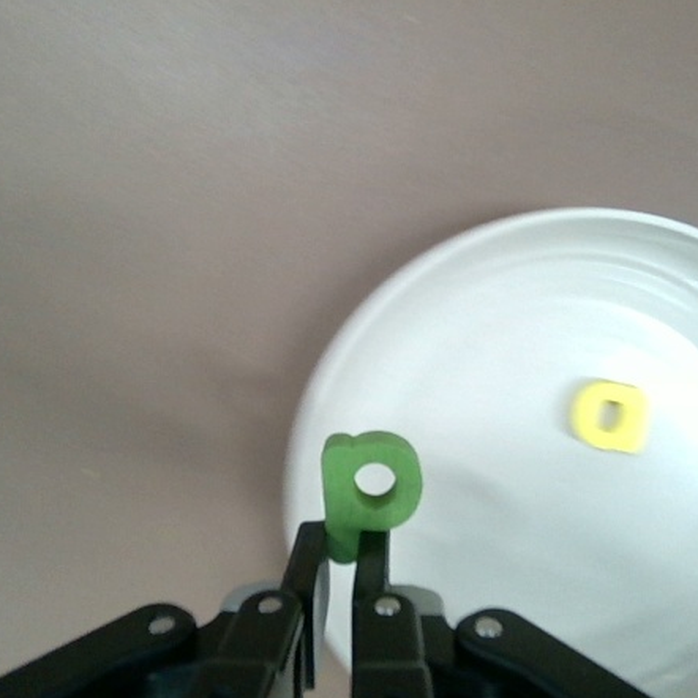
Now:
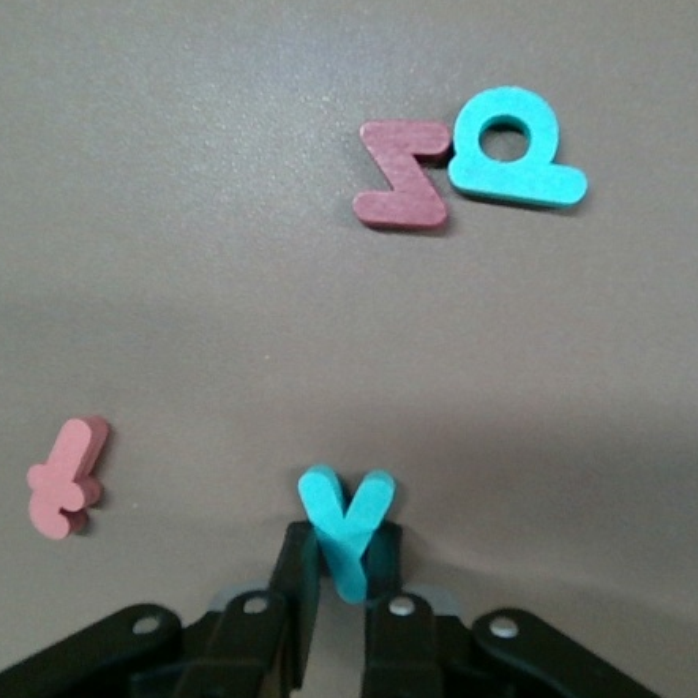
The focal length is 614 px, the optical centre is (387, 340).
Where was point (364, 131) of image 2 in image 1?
out of view
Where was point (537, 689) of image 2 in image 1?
on the gripper
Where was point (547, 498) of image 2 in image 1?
out of view
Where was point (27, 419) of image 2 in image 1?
out of view
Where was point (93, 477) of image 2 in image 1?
out of view
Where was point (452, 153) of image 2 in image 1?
out of view
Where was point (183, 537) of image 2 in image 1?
out of view
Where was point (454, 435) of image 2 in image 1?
out of view
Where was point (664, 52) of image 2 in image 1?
[21, 8]
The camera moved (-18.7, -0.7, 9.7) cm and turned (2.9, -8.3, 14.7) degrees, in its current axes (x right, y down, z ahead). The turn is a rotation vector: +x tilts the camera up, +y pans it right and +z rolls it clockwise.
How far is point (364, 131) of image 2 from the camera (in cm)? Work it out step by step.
In image 1: out of view, so can't triangulate
Depth by eye ~ 14.5 cm
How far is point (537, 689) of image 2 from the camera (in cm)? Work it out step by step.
In image 1: it moves with the camera, so can't triangulate
Depth by eye ~ 9.6 cm
